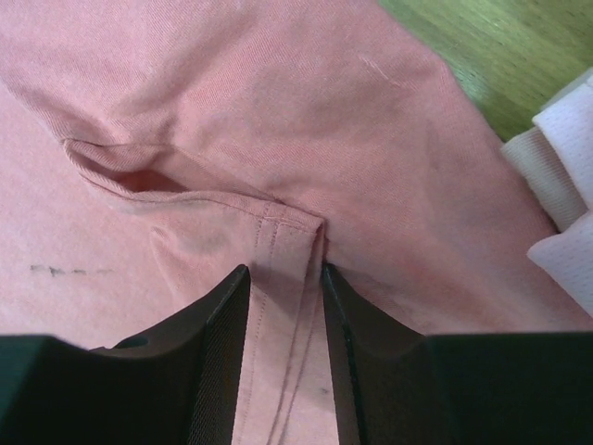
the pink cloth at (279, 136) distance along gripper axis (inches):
1.1
